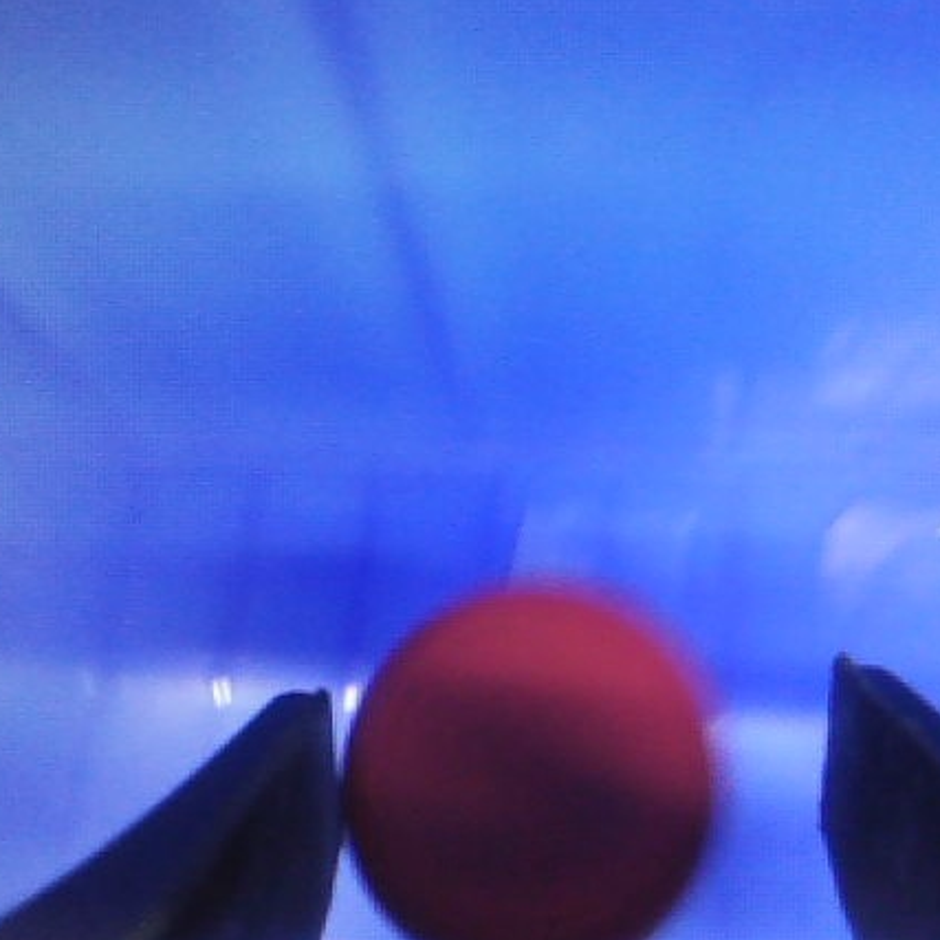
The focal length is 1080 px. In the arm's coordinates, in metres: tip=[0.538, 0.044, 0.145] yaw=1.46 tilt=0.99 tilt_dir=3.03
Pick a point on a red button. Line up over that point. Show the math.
Red button: at (529, 782)
Spot straight below the gripper: (586, 760)
Offset right in the image ≈ -0.007 m
Offset up in the image ≈ -0.005 m
Image right, in the arm's axes = (cos(yaw), sin(yaw)) = (cos(1.46), sin(1.46)) = (0.111, 0.994)
Image up, in the arm's axes = (-sin(yaw), cos(yaw)) = (-0.994, 0.111)
Move = offset right × image right + offset up × image up = -0.007 × (0.111, 0.994) + (-0.005) × (-0.994, 0.111) = (0.004, -0.008) m
Target = tip + move = (0.538, 0.044) + (0.004, -0.008) = (0.542, 0.036) m
Distance to move = √(0.004² + (-0.008)²) = 0.009 m
Lined up to begin with (within 0.02 m)? 0.009 < 0.02, so yes
